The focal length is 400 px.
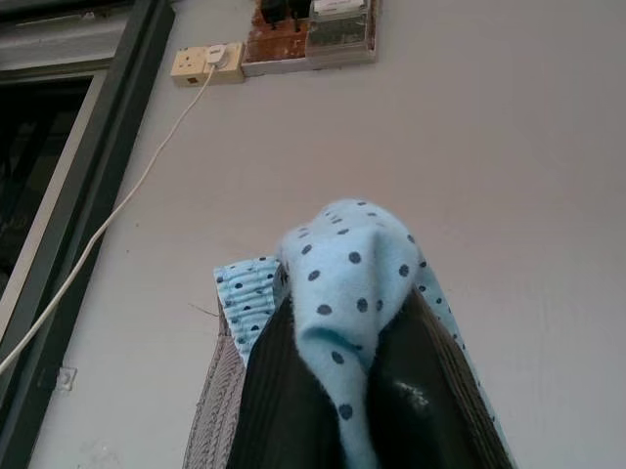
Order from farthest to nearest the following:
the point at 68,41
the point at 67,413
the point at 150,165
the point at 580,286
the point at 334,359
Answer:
the point at 68,41
the point at 150,165
the point at 67,413
the point at 580,286
the point at 334,359

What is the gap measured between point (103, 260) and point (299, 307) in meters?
0.624

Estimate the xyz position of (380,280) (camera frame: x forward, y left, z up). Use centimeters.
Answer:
(6.6, -1.1, -0.9)

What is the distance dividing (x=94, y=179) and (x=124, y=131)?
10.2 centimetres

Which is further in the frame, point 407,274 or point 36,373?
point 36,373

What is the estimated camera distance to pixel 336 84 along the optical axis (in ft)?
2.048

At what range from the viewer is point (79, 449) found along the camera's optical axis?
0.499 meters

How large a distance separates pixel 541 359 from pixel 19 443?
24.41 inches

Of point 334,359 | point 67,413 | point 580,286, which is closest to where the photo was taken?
point 334,359

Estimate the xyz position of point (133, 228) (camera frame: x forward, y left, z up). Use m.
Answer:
(0.613, 0.273, 0.001)

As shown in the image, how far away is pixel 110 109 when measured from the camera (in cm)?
68.0

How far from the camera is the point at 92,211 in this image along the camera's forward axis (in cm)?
61.6

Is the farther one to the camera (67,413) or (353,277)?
(67,413)

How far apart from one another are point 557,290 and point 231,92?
56.1 cm

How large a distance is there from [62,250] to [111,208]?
0.319 ft

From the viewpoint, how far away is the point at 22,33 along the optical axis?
0.955 metres

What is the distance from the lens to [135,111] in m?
0.706

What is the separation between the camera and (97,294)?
1.897 ft

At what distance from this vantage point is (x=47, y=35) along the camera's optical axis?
922 mm

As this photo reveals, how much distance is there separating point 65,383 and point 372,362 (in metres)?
0.613

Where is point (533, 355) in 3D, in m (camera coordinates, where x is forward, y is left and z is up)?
(0.398, -0.223, -0.127)

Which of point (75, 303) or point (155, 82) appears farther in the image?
point (155, 82)

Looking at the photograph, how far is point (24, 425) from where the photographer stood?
0.509m
